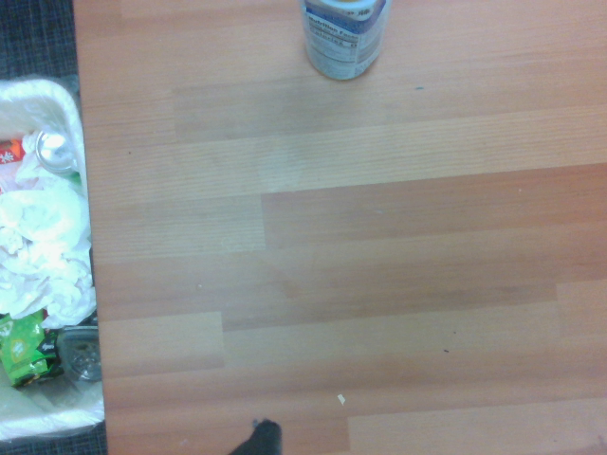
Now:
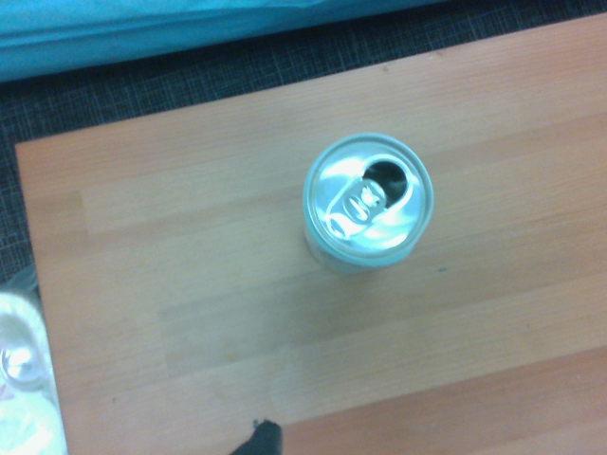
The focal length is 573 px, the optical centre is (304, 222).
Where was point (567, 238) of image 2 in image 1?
[532, 74]
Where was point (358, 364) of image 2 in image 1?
[334, 156]
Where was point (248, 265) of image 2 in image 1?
[254, 60]
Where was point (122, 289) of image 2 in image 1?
[146, 64]
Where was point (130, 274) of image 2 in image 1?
[154, 52]
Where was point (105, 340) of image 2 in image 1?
[128, 104]
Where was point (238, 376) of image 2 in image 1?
[233, 151]
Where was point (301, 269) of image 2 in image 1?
[297, 70]
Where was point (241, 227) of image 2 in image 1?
[251, 25]
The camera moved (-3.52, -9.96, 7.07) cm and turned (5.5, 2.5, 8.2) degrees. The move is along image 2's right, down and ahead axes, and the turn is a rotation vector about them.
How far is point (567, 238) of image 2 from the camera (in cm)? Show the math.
Same point in image 1: (532, 74)
Lens distortion: small
With the camera's turn undone = (532, 74) rotated by (-5.5, -2.5, -8.2) degrees = (480, 105)
Shift in y = 105 - 238 = -133 px
Pixels from centre = 105 - 222 = -117 px
Depth = (focal length * move down - pixels from centre * move ahead) / shift = (573 * (-9.96) - (-117) * 7.07) / (-133) = (-5707.08 - (-827.19)) / (-133) = -4879.89 / (-133) = 36.7 cm
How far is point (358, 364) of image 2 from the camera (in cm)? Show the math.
Same point in image 1: (334, 156)
Lens distortion: small
With the camera's turn undone = (334, 156) rotated by (-5.5, -2.5, -8.2) degrees = (303, 209)
Shift in y = 209 - 364 = -155 px
Pixels from centre = 209 - 222 = -13 px
Depth = (focal length * move down - pixels from centre * move ahead) / shift = (573 * (-9.96) - (-13) * 7.07) / (-155) = (-5707.08 - (-91.91)) / (-155) = -5615.17 / (-155) = 36.2 cm
